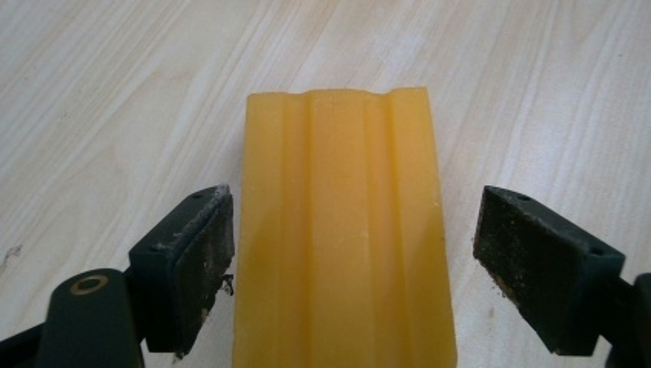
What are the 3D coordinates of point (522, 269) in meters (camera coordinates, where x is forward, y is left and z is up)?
(0.079, -0.047, -0.021)

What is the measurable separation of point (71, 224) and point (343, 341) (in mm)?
134

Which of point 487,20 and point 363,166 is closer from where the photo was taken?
point 363,166

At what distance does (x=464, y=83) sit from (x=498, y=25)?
1.56 inches

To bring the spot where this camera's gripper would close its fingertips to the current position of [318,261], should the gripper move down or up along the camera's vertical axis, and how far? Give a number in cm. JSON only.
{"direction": "down", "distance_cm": 1.9}

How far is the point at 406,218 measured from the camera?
0.113 m

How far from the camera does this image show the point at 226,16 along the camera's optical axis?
17.9 cm

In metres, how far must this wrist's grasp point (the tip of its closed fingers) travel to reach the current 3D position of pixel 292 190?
0.023

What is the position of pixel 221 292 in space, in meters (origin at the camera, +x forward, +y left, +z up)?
(0.136, 0.042, -0.045)

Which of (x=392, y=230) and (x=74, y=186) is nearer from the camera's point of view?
(x=392, y=230)

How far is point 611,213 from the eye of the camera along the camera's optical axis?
0.140 m

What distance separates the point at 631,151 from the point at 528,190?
0.167ft

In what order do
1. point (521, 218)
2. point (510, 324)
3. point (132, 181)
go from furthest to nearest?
point (132, 181), point (510, 324), point (521, 218)

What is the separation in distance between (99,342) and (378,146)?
0.097m

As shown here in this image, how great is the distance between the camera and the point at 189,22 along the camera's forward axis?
17.9cm

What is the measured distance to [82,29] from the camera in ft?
0.596

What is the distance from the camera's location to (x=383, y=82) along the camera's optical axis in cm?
16.3

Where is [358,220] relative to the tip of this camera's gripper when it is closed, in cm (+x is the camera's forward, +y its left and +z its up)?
(0.1, -0.1, -0.6)

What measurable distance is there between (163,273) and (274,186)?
0.059 m

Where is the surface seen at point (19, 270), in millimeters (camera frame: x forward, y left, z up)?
(146, 135, -39)

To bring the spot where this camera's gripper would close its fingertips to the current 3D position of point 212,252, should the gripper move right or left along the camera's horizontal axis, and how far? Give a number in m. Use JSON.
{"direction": "left", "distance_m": 0.038}

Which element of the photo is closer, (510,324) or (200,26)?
(510,324)

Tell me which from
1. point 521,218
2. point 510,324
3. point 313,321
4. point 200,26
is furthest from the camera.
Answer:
point 200,26

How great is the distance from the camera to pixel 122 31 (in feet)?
0.590

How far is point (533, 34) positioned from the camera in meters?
0.166

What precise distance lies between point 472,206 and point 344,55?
0.095 meters

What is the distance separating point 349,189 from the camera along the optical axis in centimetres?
11.6
